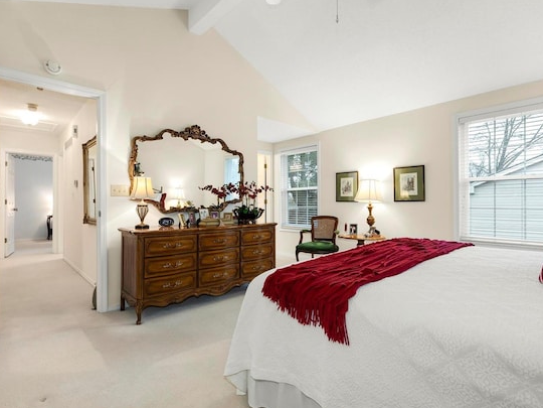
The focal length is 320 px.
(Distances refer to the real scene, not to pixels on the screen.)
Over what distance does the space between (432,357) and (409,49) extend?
335 cm

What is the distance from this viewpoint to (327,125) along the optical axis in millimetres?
5223

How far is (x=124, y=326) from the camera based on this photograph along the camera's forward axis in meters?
2.74

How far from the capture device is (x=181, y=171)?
11.9ft

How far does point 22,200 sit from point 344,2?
9.32 m

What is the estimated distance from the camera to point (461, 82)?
12.0ft

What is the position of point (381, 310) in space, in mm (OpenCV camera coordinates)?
(420, 407, 1229)

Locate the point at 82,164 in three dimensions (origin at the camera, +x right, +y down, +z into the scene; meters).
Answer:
(-2.77, -0.58, 4.59)

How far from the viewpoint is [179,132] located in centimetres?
359

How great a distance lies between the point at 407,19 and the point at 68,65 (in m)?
3.26

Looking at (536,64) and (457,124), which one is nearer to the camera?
(536,64)

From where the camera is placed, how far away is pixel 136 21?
3281 mm

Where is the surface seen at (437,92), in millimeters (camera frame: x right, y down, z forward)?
(2008, -1350, 3883)

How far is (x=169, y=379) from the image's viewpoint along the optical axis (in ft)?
6.34

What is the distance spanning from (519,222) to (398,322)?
335 centimetres

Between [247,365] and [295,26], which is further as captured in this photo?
[295,26]

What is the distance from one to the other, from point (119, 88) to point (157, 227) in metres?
1.47

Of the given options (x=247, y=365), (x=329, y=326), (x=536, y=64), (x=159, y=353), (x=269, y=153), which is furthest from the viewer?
(x=269, y=153)

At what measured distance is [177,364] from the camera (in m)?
2.11

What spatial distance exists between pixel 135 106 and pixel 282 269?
8.43ft

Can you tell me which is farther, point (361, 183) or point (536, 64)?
point (361, 183)

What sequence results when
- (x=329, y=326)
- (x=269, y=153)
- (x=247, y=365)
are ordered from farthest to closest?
(x=269, y=153), (x=247, y=365), (x=329, y=326)

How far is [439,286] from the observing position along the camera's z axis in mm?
1440
